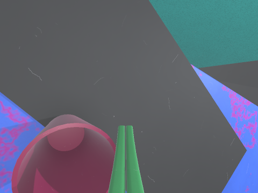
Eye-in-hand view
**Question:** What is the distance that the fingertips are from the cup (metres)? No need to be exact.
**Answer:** 0.10 meters

